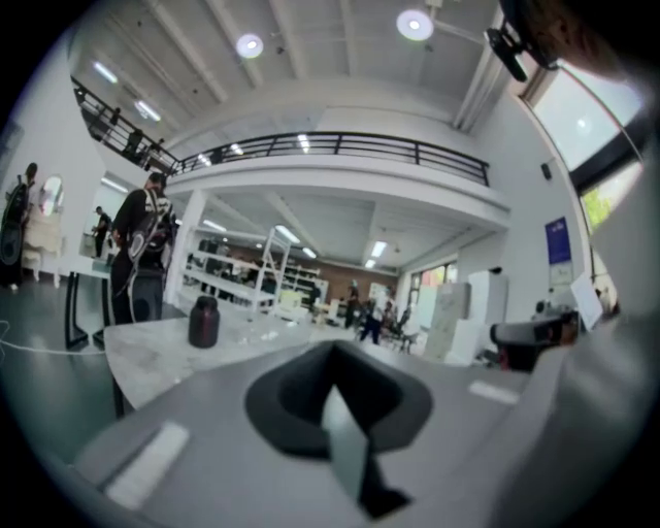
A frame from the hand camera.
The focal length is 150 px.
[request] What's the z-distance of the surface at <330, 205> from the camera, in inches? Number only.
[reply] 116.4
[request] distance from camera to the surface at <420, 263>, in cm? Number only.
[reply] 470.6
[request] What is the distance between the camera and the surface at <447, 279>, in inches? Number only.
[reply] 145.5
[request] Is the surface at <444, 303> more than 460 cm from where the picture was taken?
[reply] No.
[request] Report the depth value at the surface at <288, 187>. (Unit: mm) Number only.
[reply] 2088
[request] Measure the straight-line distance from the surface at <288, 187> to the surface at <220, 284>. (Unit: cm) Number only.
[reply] 182.1
